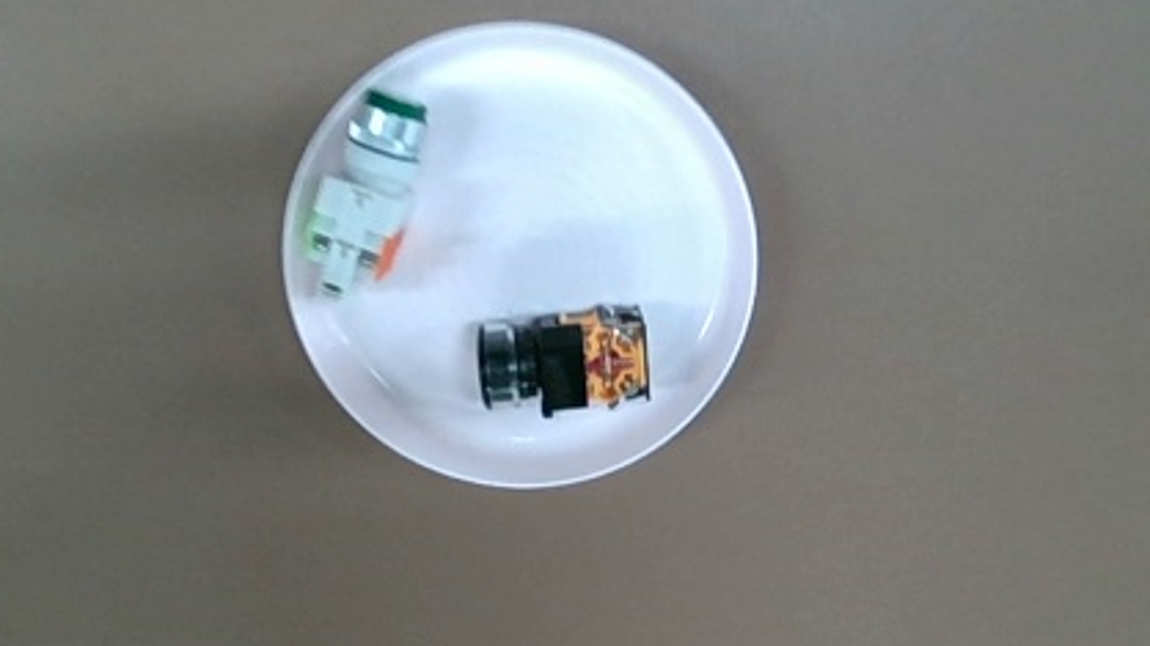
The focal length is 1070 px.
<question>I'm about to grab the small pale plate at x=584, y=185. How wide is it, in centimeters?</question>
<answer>I'd say 18.4 centimeters.</answer>
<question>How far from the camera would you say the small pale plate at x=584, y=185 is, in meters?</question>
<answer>About 0.424 meters from the camera.</answer>
